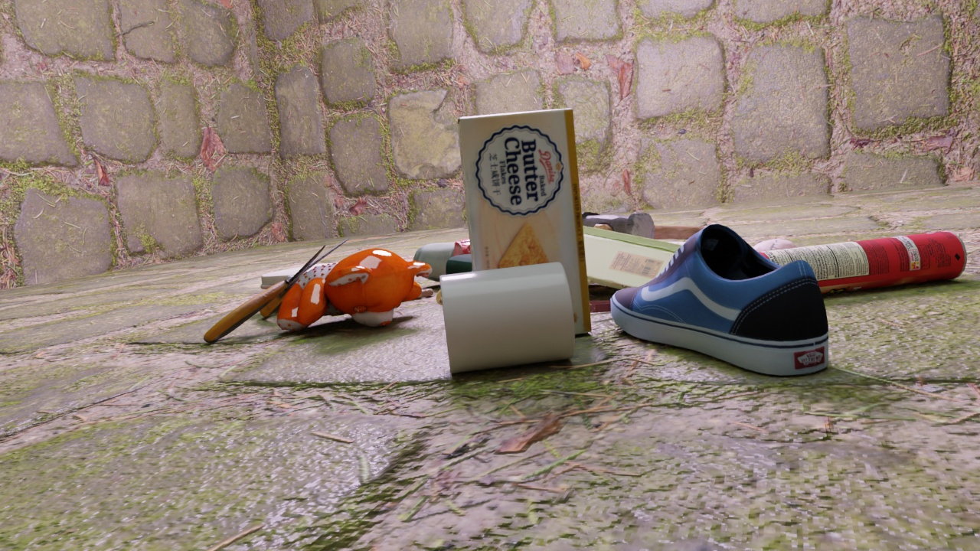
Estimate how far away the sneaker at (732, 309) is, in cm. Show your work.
Edge pixels: (609, 299), (828, 363)
Real size across the line of sight ≈ 18.2 cm
Apparent size = √((828 - 609)² + (363 - 299)²) = 228 px
Focal length ≈ 700 px
Depth = focal length · real size / apparent size = 700 · 18.2 / 228 = 55.9 cm
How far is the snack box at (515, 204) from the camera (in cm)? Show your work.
Edge pixels: (556, 109), (576, 335)
Real size across the line of sight ≈ 21.1 cm
Apparent size = √((576 - 556)² + (335 - 109)²) = 227 px
Depth = focal length · real size / apparent size = 700 · 21.1 / 227 = 65.1 cm
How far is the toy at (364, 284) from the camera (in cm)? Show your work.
Edge pixels: (281, 302), (421, 294)
Real size across the line of sight ≈ 16.7 cm
Apparent size = √((421 - 281)² + (302 - 294)²) = 140 px
Depth = focal length · real size / apparent size = 700 · 16.7 / 140 = 83.5 cm
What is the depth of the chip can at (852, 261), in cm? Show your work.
Edge pixels: (779, 264), (964, 244)
Real size across the line of sight ≈ 18.8 cm
Apparent size = √((964 - 779)² + (264 - 244)²) = 186 px
Depth = focal length · real size / apparent size = 700 · 18.8 / 186 = 70.8 cm
